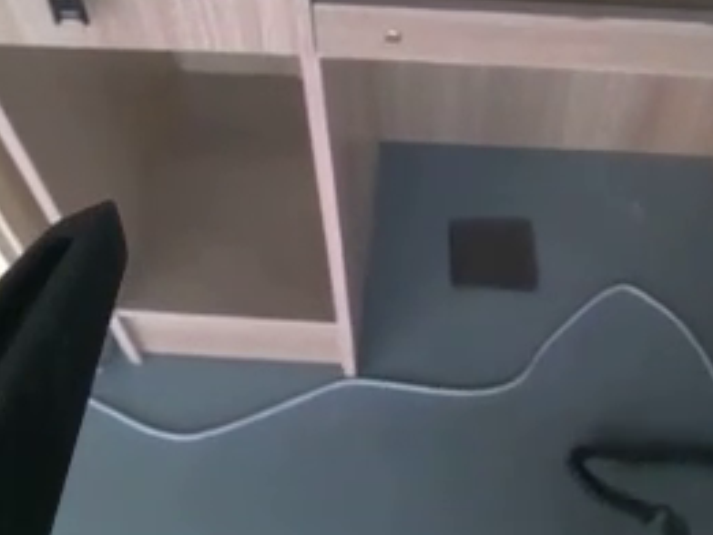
Tell me how far into the scene the point at (x=258, y=408) sits, measured from the camera. Give it in cm. Use a full sentence.
Relative to the camera, the point at (x=258, y=408) sits at a depth of 110.7 cm.
i need the depth for the point at (x=585, y=156)
Give it in cm. Use a full sentence.
The distance between the lens and the point at (x=585, y=156) is 128.5 cm.
The point at (x=318, y=94) is it farther from camera than the point at (x=580, y=337)?
No
Tell me which of the point at (x=69, y=64) and the point at (x=258, y=378) is more distant from the lens. Use a full sentence.
Seen from the camera, of the point at (x=69, y=64) and the point at (x=258, y=378) the further one is the point at (x=258, y=378).
How far is the point at (x=277, y=331) from me, looking through this camera? Give it in cm. Tell me briefly.
The depth of the point at (x=277, y=331) is 106.1 cm.
